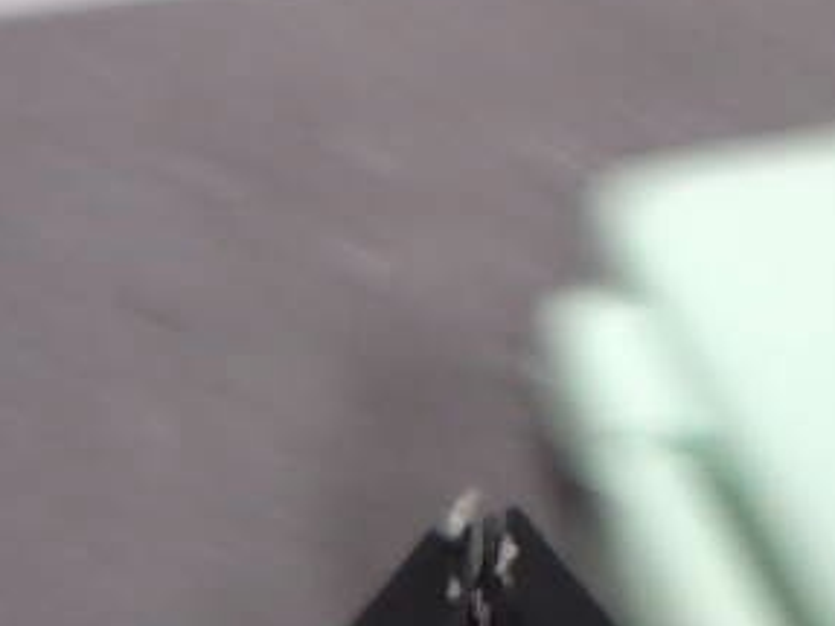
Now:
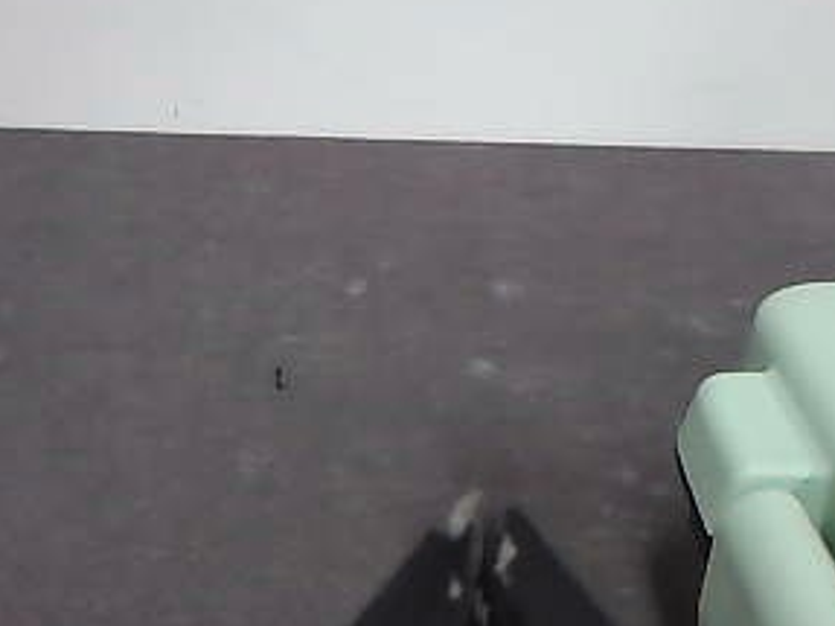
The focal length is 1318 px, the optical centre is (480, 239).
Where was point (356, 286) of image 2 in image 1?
[215, 179]
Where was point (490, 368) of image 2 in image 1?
[364, 256]
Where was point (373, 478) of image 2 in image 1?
[262, 408]
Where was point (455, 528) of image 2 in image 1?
on the gripper
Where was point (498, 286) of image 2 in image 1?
[362, 153]
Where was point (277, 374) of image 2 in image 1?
[148, 301]
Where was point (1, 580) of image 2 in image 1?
out of view
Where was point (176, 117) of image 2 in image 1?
out of view
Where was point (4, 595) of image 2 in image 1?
out of view
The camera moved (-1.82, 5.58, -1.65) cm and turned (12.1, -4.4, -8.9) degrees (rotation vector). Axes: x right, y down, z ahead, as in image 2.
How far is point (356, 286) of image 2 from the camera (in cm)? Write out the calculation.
Same point in image 1: (215, 179)
Lens distortion: small
Without the rotation = (215, 179) rotated by (-12.1, 4.4, 8.9) degrees = (308, 425)
Disparity in y = 425 − 286 = 139 px
Pixels from centre = 425 − 239 = 186 px
Depth = (focal length × move down − pixels from centre × move ahead) / disparity = (1318 × 5.58 − 186 × (-1.65)) / 139 = (7354.44 − (-306.9)) / 139 = 7661.34 / 139 = 55.1 cm
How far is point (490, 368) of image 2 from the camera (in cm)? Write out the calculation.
Same point in image 1: (364, 256)
Lens distortion: small
Without the rotation = (364, 256) rotated by (-12.1, 4.4, 8.9) degrees = (441, 527)
Disparity in y = 527 − 368 = 159 px
Pixels from centre = 527 − 239 = 288 px
Depth = (focal length × move down − pixels from centre × move ahead) / disparity = (1318 × 5.58 − 288 × (-1.65)) / 159 = (7354.44 − (-475.2)) / 159 = 7829.64 / 159 = 49.2 cm
